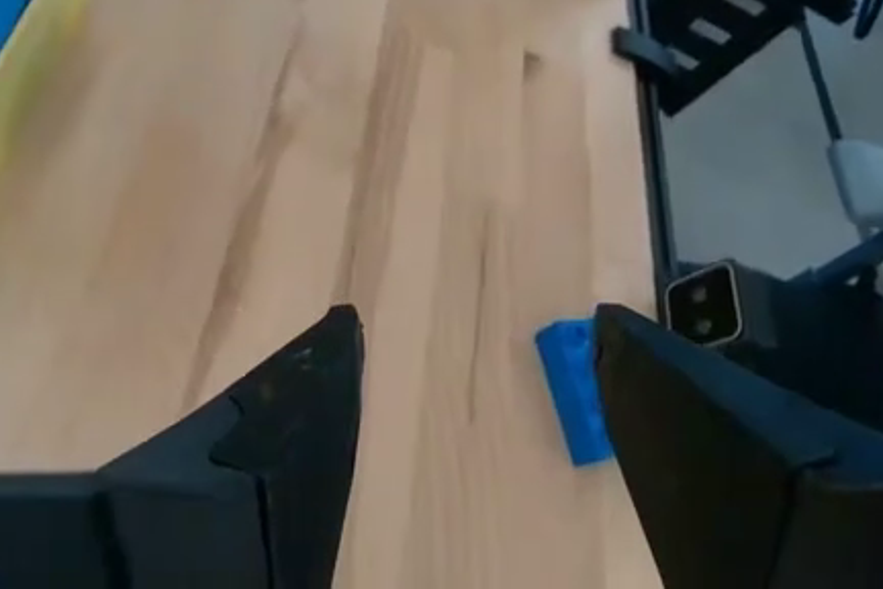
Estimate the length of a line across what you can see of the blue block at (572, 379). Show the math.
Physical span ≈ 6.5 cm
Opposite edges: (563, 319), (585, 464)
Apparent span = sqrt((585 - 563)^2 + (464 - 319)^2) = 147 px
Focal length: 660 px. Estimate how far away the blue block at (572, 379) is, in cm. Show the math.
Depth = focal length * physical span / apparent span = 660 * 6.5 / 147 = 29.2 cm
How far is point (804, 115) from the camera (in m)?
2.31
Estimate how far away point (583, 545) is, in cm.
28.2
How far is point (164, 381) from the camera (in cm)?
23.9
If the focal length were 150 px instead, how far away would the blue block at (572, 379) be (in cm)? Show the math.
Depth = focal length * physical span / apparent span = 150 * 6.5 / 147 = 6.6 cm
